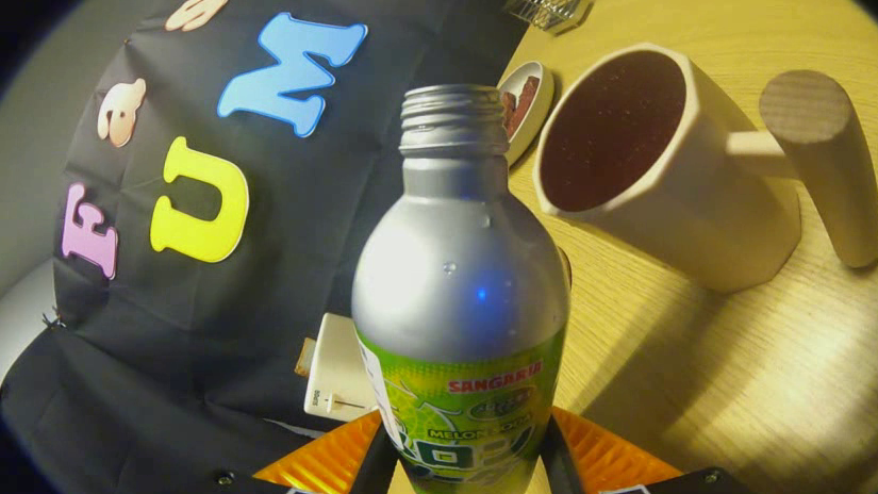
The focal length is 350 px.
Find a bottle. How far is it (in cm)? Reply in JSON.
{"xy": [462, 284], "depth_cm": 7.7}
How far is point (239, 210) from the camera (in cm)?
68.4
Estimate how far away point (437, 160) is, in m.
0.080
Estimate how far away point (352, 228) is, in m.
0.764
